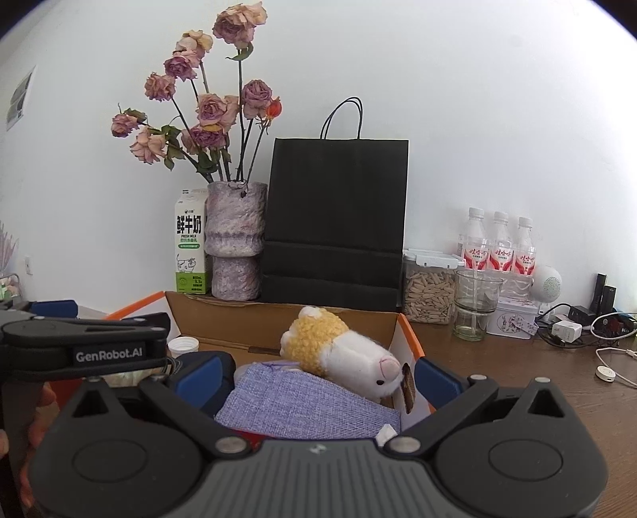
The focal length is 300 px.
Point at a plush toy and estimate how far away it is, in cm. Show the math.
Pixel: (319, 340)
Edges: (291, 324), (395, 389)
Span in pixels = sqrt((395 - 291)^2 + (389 - 324)^2) = 123 px
True span: about 11.5 cm
Depth = focal length * true span / span in pixels = 300 * 11.5 / 123 = 28.0 cm
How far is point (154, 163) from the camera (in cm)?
67.4
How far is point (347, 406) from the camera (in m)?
0.219
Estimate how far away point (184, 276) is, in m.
0.613
